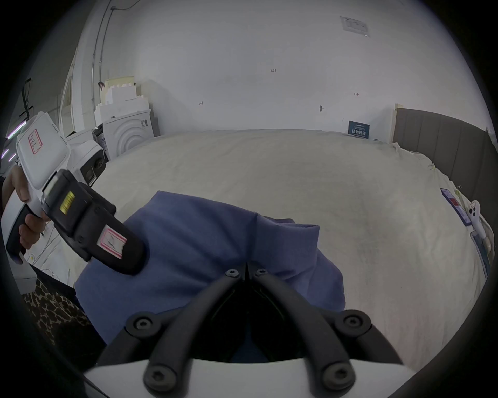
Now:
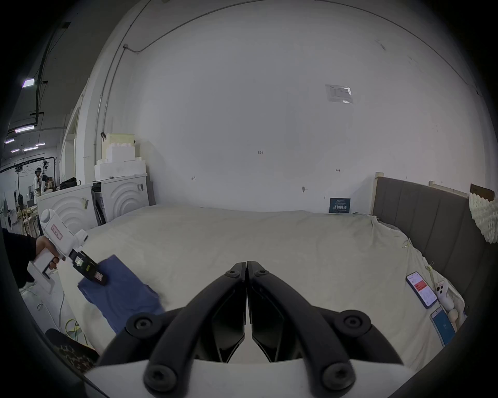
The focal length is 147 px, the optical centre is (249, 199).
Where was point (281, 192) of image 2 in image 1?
[296, 110]
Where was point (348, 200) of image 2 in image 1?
[368, 126]
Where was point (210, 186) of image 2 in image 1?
[219, 108]
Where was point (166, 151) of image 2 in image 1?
[170, 83]
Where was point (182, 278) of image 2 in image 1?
[190, 165]
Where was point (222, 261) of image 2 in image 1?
[238, 150]
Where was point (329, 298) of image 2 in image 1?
[373, 180]
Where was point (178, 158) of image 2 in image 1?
[183, 86]
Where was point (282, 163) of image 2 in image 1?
[297, 81]
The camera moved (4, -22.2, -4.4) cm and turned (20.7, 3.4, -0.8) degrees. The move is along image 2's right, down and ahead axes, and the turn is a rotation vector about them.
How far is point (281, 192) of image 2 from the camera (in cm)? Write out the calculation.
Same point in image 1: (296, 110)
Lens distortion: too large to triangulate
Estimated depth ≈ 114.5 cm
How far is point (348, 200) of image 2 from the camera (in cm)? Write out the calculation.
Same point in image 1: (368, 126)
Lens distortion: too large to triangulate
Estimated depth ≈ 100.6 cm
